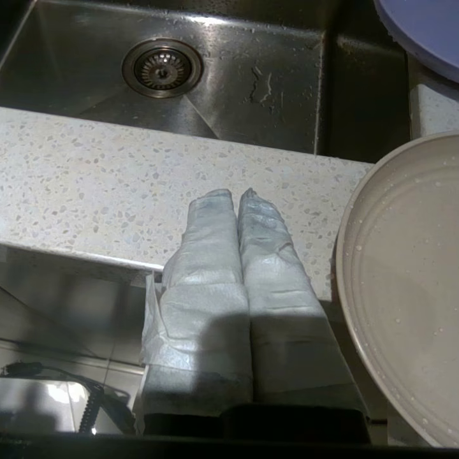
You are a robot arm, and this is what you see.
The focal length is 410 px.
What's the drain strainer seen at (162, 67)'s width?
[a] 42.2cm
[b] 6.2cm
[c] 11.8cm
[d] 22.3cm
c
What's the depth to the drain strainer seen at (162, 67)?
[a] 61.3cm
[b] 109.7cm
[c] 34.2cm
a
